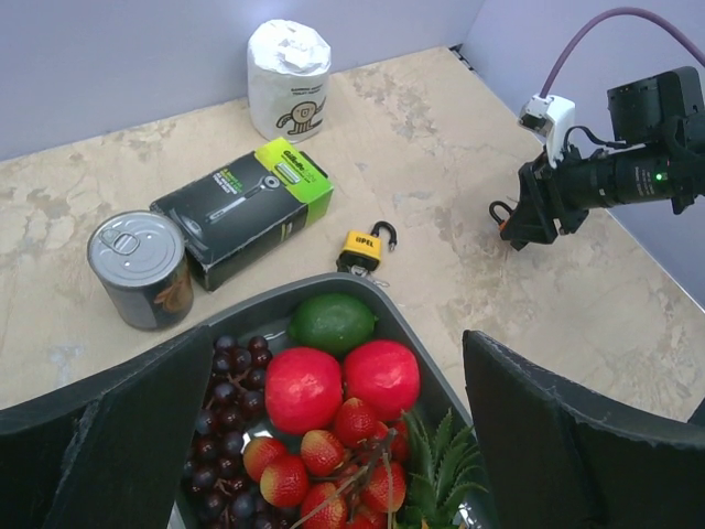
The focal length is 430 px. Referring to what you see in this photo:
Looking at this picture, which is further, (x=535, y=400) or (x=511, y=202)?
(x=511, y=202)

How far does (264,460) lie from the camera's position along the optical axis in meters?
0.364

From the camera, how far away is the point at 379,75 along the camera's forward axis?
2.358 feet

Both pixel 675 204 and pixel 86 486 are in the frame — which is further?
pixel 675 204

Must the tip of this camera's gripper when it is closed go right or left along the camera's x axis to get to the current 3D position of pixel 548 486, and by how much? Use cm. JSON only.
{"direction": "right", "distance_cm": 4.5}

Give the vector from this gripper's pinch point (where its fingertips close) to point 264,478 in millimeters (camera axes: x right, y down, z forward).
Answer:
(-67, 144, 192)

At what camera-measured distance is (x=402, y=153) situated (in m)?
0.643

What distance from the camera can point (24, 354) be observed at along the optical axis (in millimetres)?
393

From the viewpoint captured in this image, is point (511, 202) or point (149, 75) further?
point (511, 202)

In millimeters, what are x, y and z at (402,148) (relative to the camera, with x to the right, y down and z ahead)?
(65, -181, 650)

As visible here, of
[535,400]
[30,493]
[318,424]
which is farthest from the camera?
[318,424]

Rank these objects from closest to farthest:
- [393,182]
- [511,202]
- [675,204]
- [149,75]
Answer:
[675,204] < [149,75] < [393,182] < [511,202]

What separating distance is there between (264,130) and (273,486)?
43.7 cm

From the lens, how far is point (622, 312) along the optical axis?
605 millimetres

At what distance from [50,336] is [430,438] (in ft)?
1.255

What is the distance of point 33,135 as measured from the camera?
0.477 meters

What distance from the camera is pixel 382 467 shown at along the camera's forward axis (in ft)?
1.155

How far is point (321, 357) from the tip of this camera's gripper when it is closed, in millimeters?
252

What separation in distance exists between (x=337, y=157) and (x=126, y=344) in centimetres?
35.9

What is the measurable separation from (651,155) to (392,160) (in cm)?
32.5

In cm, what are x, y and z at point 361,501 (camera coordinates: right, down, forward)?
(0.2, 19.4, 35.4)

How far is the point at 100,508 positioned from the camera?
0.272 feet

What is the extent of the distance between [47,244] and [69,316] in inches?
3.52

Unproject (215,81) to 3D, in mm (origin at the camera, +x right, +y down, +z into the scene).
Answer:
(-193, -249, 569)

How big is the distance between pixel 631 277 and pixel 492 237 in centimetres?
23.2

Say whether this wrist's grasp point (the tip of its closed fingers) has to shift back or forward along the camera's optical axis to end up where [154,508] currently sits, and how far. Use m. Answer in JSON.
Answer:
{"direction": "back", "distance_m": 0.043}

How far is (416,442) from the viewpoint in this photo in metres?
0.376
